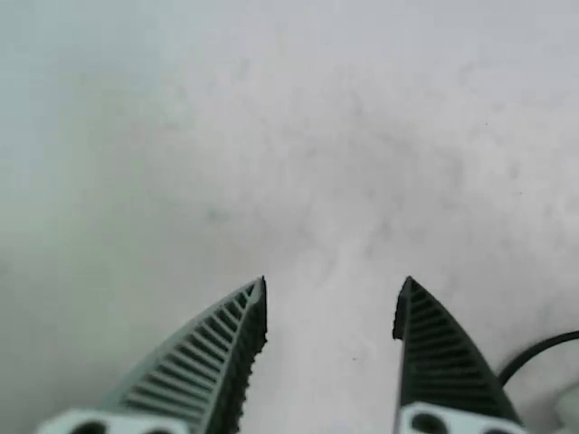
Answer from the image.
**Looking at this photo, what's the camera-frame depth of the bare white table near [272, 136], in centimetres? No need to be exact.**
Measured from the camera, the bare white table near [272, 136] is 19 centimetres away.

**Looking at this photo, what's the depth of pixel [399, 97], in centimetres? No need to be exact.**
Measured from the camera, pixel [399, 97] is 19 centimetres away.

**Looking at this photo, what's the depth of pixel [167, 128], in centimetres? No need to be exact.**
Measured from the camera, pixel [167, 128] is 20 centimetres away.

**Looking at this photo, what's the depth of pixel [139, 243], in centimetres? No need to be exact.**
Measured from the camera, pixel [139, 243] is 19 centimetres away.

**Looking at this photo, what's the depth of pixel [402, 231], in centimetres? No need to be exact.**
Measured from the camera, pixel [402, 231] is 18 centimetres away.

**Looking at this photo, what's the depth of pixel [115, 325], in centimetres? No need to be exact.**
Measured from the camera, pixel [115, 325] is 18 centimetres away.

